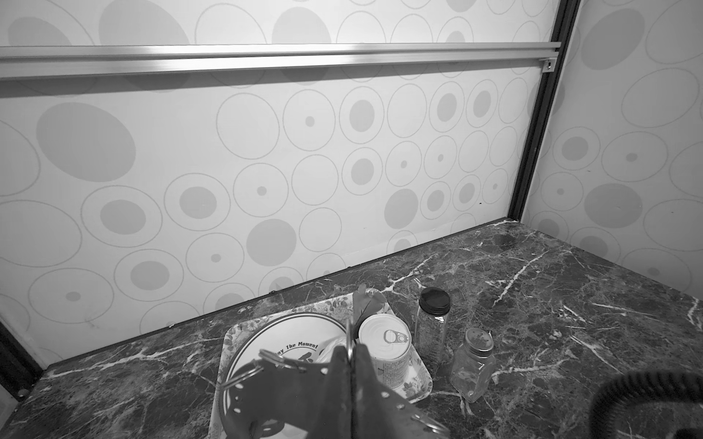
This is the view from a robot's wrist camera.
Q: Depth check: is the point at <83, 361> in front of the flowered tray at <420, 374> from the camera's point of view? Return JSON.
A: {"estimate": false}
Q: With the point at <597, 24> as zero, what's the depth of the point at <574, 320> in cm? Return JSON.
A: {"estimate_cm": -13.3}
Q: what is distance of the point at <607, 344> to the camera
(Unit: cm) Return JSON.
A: {"estimate_cm": 39.2}
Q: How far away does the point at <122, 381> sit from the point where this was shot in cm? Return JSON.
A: {"estimate_cm": 38.5}
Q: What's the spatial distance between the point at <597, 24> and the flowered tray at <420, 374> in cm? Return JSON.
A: {"estimate_cm": 81.7}
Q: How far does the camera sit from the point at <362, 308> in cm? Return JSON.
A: {"estimate_cm": 38.3}
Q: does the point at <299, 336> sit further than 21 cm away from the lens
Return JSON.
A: {"estimate": true}
